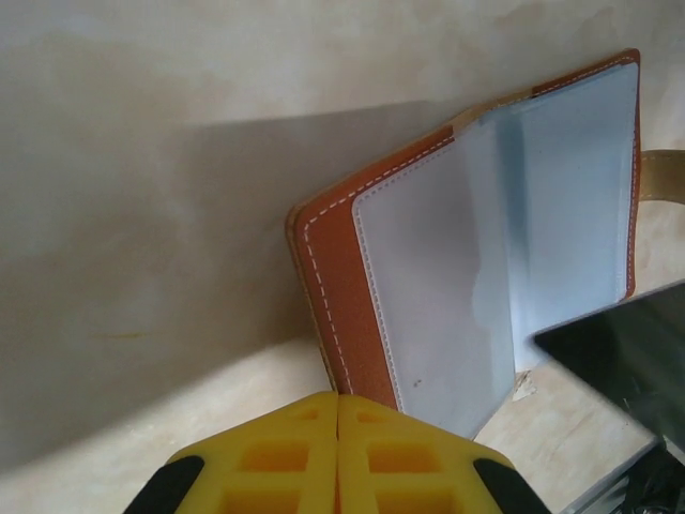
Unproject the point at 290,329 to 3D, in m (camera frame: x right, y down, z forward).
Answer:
(-0.012, 0.018, 0.112)

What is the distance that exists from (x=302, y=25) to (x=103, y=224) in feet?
0.198

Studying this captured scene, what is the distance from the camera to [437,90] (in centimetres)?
11.6

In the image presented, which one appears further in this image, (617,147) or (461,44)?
(617,147)

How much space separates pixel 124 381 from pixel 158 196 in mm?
42

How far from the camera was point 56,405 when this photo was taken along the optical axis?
8.8cm

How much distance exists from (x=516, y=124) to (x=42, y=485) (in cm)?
15.6

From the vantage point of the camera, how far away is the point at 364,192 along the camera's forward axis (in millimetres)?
108

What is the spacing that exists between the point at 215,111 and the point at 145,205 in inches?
0.96

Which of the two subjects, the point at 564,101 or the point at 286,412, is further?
the point at 564,101

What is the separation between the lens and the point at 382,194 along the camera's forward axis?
0.365 feet

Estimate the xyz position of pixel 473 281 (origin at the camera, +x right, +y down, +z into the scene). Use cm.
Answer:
(4.6, 0.7, 14.0)

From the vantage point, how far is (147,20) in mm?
78

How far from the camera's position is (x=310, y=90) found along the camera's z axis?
3.84 inches

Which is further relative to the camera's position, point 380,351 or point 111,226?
point 380,351

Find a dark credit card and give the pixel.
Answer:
(626, 344)

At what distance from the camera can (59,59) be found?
0.240 feet

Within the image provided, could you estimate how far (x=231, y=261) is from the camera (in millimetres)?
99
